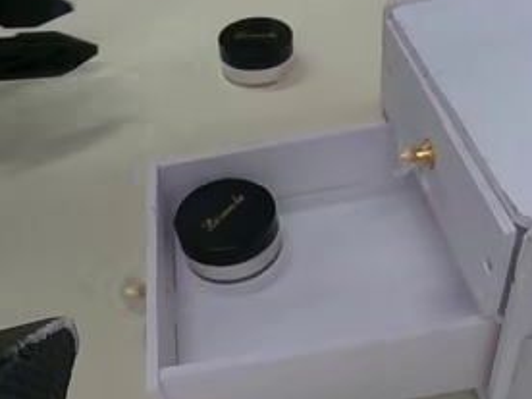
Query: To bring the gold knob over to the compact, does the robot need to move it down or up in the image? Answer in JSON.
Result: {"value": "down"}
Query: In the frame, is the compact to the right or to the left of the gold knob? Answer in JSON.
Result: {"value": "left"}
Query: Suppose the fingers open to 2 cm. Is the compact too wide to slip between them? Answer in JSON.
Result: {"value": true}
